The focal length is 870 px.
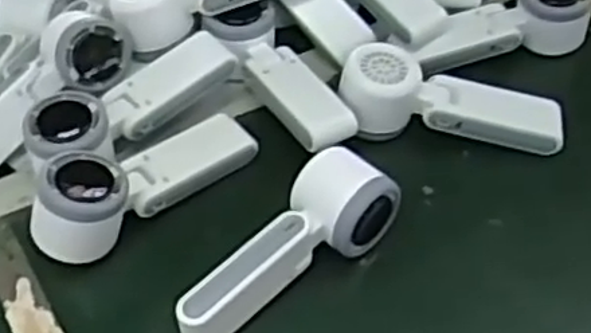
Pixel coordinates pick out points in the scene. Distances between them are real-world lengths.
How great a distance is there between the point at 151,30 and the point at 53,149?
13.4 cm

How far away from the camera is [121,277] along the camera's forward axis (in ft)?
1.923

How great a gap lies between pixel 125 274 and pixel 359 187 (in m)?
0.167

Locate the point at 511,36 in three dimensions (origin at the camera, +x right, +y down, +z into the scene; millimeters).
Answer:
(174, -105, 702)

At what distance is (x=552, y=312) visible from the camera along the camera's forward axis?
545mm

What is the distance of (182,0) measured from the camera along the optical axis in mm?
663

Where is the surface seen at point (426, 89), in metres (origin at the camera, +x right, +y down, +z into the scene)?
(0.097, -0.058, 0.648)

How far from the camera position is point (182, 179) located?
1.968 feet

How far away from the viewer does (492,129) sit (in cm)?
64.8

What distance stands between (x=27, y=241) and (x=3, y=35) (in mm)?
190

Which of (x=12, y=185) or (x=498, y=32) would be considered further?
(x=498, y=32)

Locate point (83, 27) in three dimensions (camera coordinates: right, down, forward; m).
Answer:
(-0.158, -0.104, 0.640)

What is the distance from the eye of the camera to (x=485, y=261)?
0.572 meters

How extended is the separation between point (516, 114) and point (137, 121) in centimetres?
27.9

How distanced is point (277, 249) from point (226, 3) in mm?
220

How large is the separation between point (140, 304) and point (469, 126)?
269 mm

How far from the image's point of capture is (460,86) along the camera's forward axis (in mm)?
653

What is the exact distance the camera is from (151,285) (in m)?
0.584

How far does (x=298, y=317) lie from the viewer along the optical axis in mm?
562
